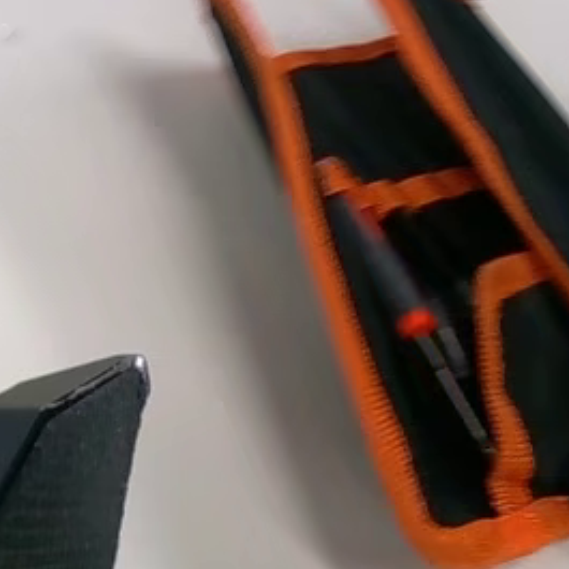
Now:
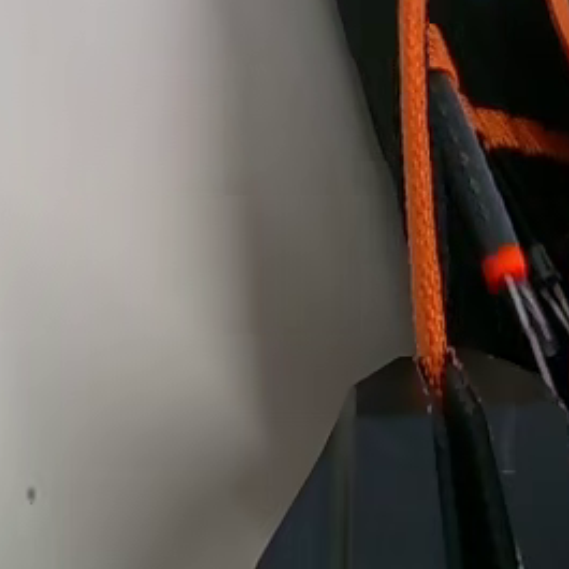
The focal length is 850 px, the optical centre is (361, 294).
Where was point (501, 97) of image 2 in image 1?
[427, 156]
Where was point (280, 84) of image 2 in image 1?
[245, 218]
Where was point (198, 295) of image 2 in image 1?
[224, 404]
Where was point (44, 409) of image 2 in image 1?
[139, 519]
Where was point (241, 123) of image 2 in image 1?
[223, 262]
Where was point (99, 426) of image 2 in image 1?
[179, 519]
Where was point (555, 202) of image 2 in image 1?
[484, 233]
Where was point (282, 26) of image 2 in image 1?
[236, 170]
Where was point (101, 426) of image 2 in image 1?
[181, 518]
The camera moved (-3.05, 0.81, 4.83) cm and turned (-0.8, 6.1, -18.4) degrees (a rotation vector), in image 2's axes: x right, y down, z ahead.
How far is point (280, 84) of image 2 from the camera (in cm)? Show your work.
Match in image 1: (245, 218)
Lens distortion: small
Corrected for the turn = (245, 218) rotated by (0.8, -6.1, 18.4) degrees = (185, 157)
Shift in x = 185 - 280 = -95 px
Pixels from centre = 185 - 361 = -176 px
Depth = (focal length · move right - pixels from centre · move ahead) / shift = (850 · (-3.05) - (-176) · 4.83) / (-95) = (-2592.5 - (-850.08)) / (-95) = -1742.42 / (-95) = 18.3 cm
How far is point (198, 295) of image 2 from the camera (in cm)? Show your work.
Match in image 1: (224, 404)
Lens distortion: small
Corrected for the turn = (224, 404) rotated by (0.8, -6.1, 18.4) degrees = (104, 330)
Shift in x = 104 - 198 = -94 px
Pixels from centre = 104 - 361 = -257 px
Depth = (focal length · move right - pixels from centre · move ahead) / shift = (850 · (-3.05) - (-257) · 4.83) / (-94) = (-2592.5 - (-1241.31)) / (-94) = -1351.19 / (-94) = 14.4 cm
